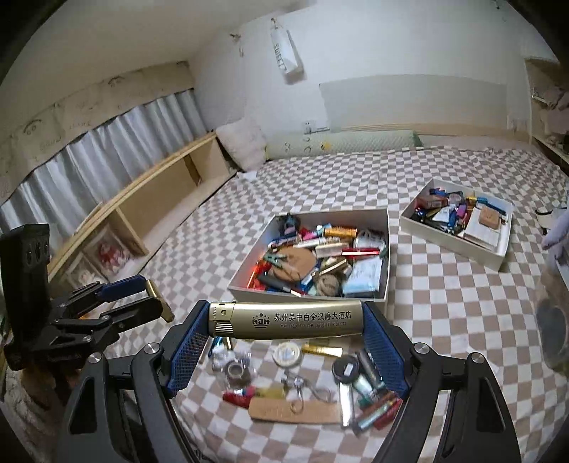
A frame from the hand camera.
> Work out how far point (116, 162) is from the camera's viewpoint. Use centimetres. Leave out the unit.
84.7
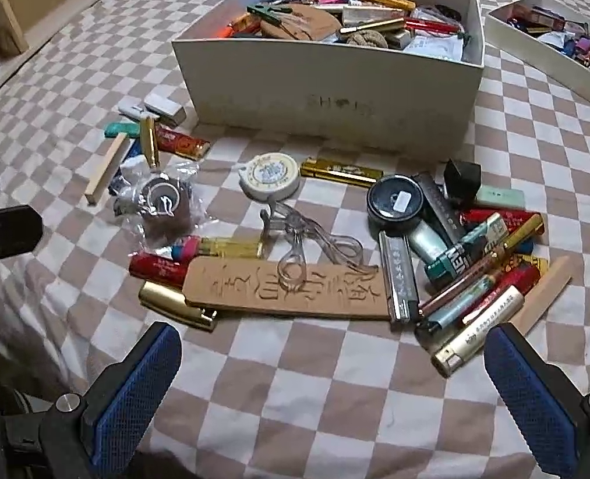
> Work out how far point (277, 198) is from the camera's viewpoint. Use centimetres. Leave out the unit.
32.7
